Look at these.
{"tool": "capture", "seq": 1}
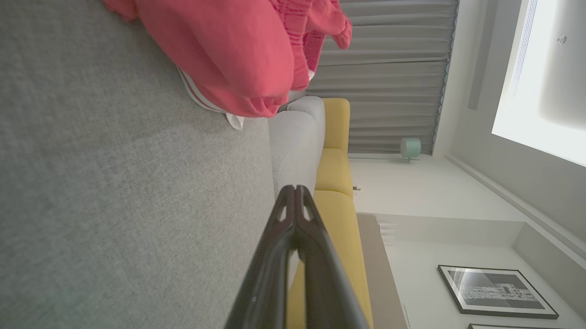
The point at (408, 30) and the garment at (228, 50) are 387.2 cm apart.
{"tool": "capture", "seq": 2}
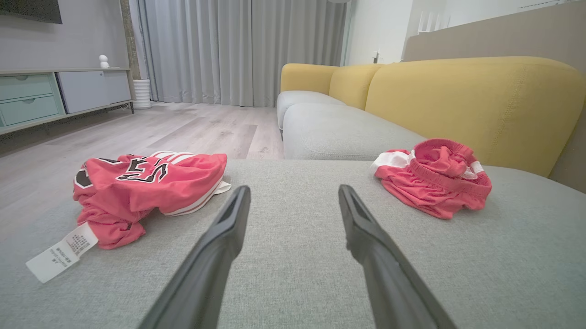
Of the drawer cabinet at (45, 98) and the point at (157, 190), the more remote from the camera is the drawer cabinet at (45, 98).
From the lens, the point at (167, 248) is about 23.8 cm away.
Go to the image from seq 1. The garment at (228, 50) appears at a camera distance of 8.9 cm.
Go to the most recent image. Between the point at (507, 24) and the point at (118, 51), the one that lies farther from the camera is the point at (118, 51).
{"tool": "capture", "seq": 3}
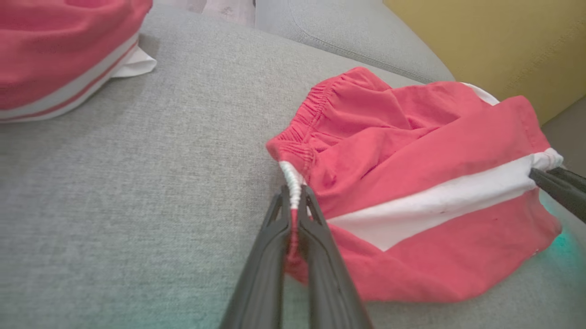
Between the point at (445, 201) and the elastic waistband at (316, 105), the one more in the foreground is the point at (445, 201).
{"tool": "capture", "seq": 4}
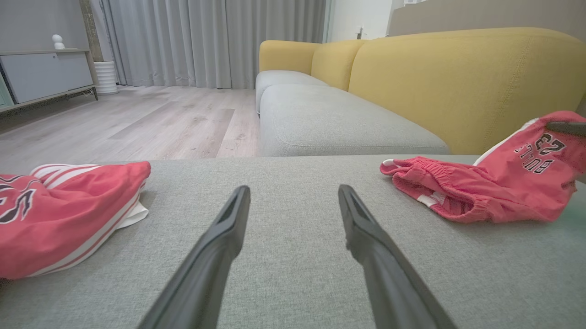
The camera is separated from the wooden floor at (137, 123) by 170.1 cm.
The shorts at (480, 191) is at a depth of 24.0 cm.
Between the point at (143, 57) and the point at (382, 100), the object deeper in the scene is the point at (143, 57).
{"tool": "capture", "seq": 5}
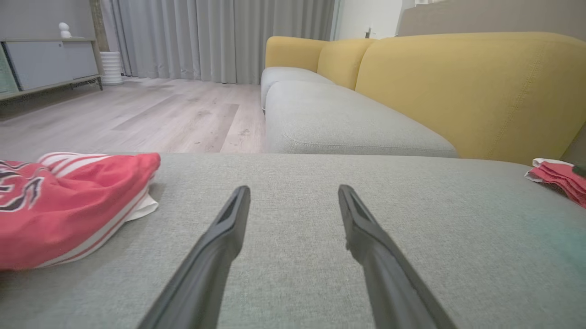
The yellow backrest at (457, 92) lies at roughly 72.8 cm from the camera.
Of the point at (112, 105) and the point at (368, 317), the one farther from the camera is the point at (112, 105).
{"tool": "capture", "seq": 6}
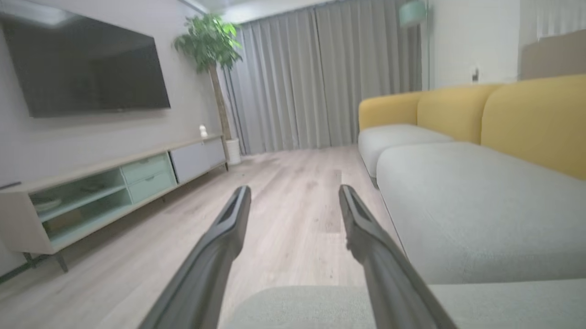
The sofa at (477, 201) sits 62.4 cm from the camera.
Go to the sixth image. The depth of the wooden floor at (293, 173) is 242.6 cm.
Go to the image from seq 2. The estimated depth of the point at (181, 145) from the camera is 167.5 cm.
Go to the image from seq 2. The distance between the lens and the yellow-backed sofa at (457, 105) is 82.8 cm.
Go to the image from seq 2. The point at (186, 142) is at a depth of 174.3 cm.
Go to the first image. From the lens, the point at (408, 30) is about 302.1 cm away.
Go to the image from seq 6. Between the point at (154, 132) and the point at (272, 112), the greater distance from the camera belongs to the point at (272, 112).
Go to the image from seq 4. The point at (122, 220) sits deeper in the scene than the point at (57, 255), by 5.9 cm.
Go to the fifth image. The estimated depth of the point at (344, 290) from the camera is 17.5 cm.
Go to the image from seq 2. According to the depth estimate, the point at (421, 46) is 154.6 cm from the camera.
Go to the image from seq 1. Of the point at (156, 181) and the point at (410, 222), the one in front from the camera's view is the point at (156, 181).
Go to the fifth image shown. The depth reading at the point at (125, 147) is 119.3 cm.
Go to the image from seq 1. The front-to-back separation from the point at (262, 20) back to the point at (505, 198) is 209.8 cm.
